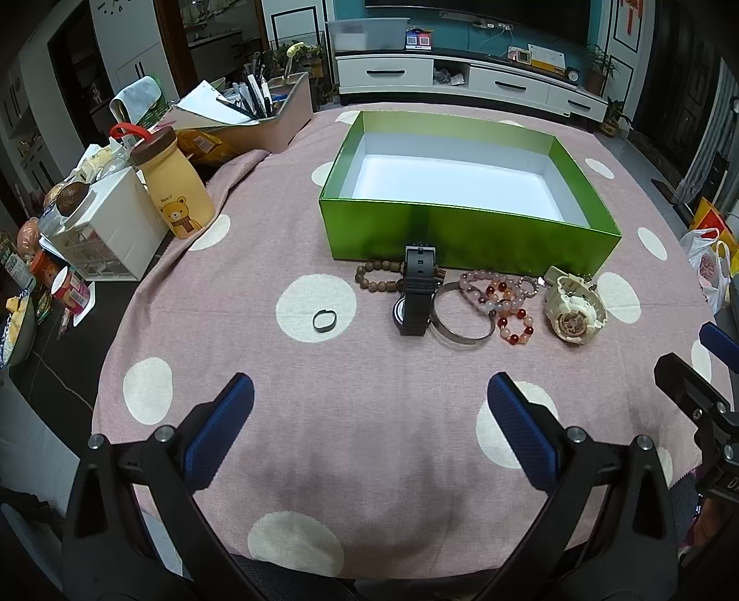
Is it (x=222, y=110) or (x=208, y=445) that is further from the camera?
(x=222, y=110)

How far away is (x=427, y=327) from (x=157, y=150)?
0.331 meters

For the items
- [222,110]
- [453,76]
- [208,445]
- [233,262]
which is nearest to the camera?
[208,445]

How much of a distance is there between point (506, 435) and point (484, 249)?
0.176 m

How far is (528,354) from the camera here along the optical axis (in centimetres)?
20.7

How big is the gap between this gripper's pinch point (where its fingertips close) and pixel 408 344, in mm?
96

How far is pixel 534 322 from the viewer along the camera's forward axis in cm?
22.3

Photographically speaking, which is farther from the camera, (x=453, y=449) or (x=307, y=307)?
(x=307, y=307)

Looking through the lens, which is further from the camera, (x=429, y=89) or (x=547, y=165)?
(x=429, y=89)

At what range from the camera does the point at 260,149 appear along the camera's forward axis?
1.329 ft

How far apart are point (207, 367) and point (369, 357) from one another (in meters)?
0.144

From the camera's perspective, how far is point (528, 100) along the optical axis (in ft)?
4.604

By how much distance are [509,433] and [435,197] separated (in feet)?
0.939

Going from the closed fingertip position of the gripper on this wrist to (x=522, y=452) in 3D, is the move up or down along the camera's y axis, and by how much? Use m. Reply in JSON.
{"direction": "down", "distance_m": 0.019}

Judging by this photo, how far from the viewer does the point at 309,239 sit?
292 mm

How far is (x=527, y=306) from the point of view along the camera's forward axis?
233 millimetres

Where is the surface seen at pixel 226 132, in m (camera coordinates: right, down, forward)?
(-0.225, -0.251, 0.353)

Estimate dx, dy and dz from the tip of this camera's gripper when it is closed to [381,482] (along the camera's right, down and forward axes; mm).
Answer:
(9, 95, 33)

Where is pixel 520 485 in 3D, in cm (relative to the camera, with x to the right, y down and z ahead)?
(11.1, 14.0, 15.0)

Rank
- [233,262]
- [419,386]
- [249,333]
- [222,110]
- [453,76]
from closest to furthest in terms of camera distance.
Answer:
[419,386] < [249,333] < [233,262] < [222,110] < [453,76]

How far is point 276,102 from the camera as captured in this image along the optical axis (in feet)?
1.253

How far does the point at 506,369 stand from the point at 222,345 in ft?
0.794

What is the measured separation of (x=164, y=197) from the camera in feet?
0.848

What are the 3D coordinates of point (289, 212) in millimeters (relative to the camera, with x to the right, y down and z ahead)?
(-95, -96, 320)

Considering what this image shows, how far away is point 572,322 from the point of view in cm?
19.4

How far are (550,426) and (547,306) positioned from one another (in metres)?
0.187

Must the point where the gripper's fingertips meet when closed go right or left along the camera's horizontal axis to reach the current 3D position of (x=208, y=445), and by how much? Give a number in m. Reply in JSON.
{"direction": "left", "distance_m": 0.049}
